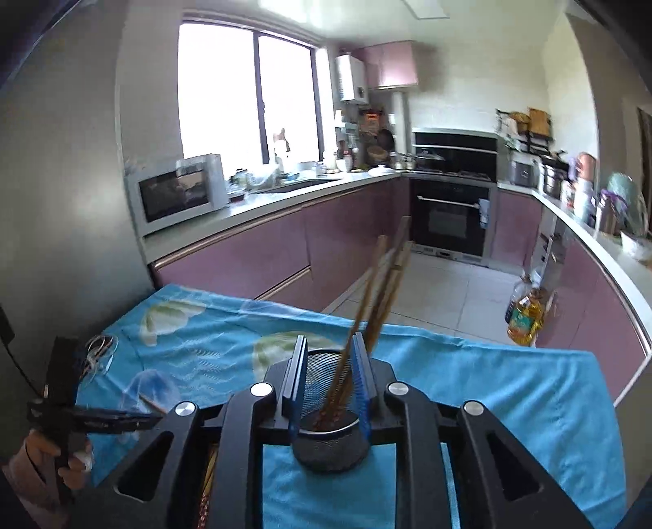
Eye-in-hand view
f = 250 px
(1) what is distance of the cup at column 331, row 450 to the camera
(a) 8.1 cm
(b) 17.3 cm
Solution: b
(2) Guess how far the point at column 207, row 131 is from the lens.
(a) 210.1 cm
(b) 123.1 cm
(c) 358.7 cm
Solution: b
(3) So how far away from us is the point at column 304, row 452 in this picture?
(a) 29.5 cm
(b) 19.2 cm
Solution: b
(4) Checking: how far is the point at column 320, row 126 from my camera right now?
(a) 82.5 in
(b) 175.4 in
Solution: a
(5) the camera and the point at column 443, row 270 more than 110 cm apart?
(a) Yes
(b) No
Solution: a
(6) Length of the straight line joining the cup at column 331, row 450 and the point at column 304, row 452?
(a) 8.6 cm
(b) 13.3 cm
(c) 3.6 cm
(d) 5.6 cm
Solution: c
